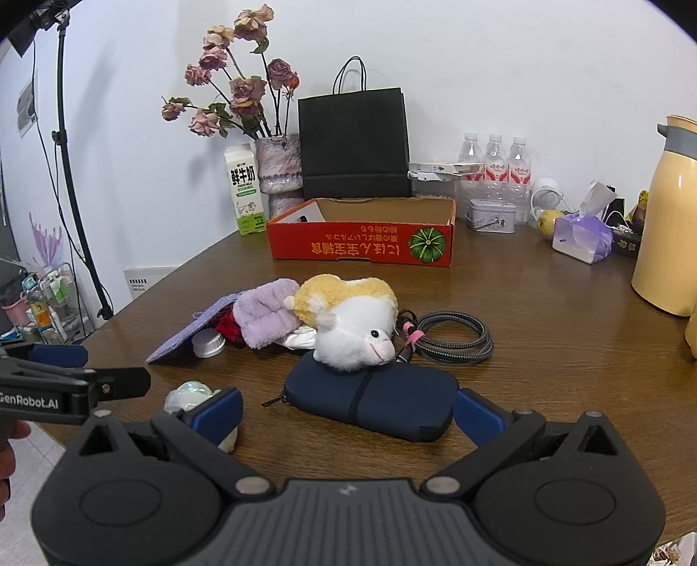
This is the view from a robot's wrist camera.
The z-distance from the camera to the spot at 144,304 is 48.1cm.
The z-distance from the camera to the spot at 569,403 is 23.4cm.
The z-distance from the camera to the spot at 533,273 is 46.2cm.
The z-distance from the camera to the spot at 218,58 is 47.5cm.
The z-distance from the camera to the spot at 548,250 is 55.0cm.
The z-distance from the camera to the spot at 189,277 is 56.1cm.
